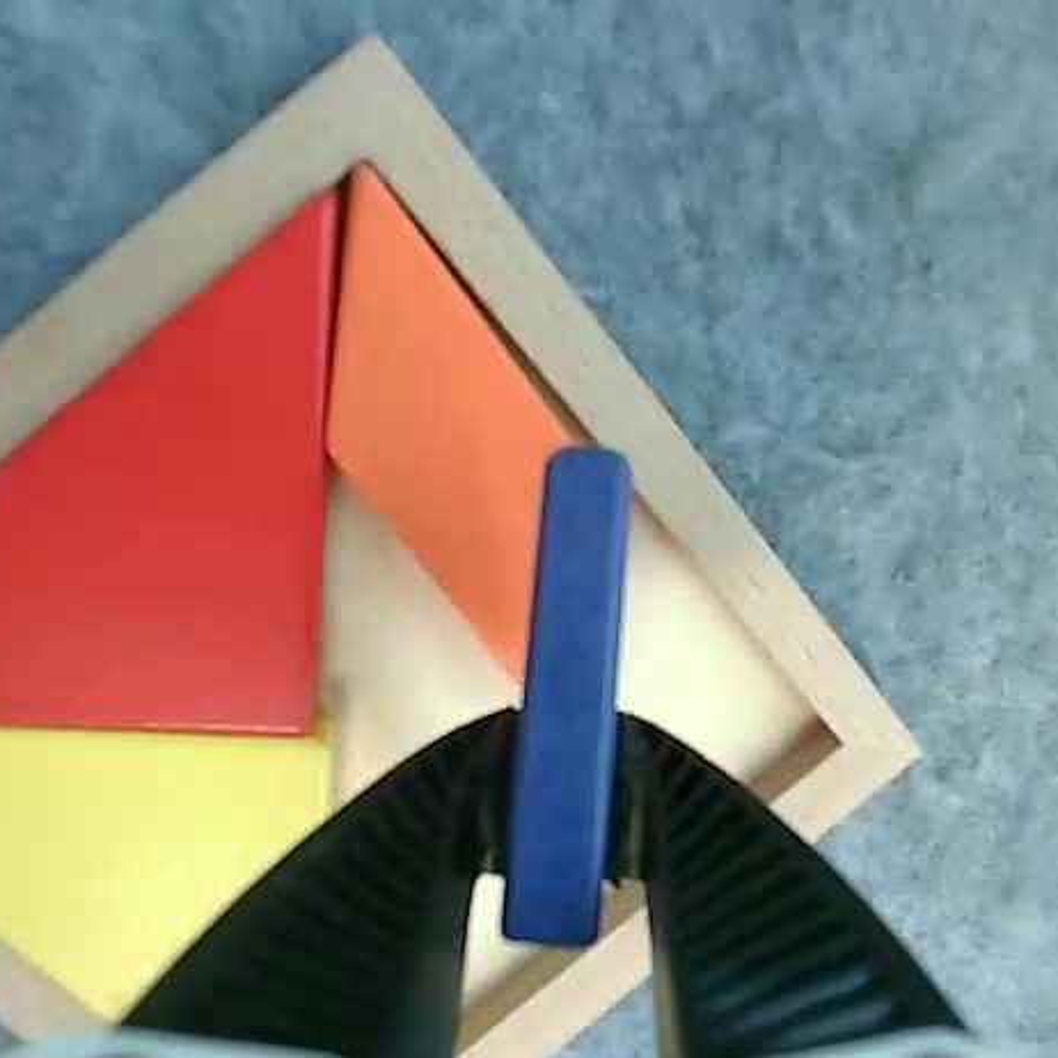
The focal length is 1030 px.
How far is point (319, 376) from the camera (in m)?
0.126
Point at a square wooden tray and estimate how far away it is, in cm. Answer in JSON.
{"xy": [463, 204], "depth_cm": 12.7}
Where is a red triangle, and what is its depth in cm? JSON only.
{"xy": [143, 553], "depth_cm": 12.7}
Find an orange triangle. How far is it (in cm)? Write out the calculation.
Location: (440, 438)
Opposite edges: (356, 489), (519, 360)
Size in pixels = sqrt((519 - 356)^2 + (489 - 360)^2) = 208 px
Real size: about 2.6 cm
Distance from the camera = focal length * real size / size in pixels = 1030 * 2.6 / 208 = 12.9 cm
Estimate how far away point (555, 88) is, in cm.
13.2
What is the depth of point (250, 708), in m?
0.134
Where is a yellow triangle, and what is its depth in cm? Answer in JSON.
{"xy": [83, 850], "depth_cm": 13.6}
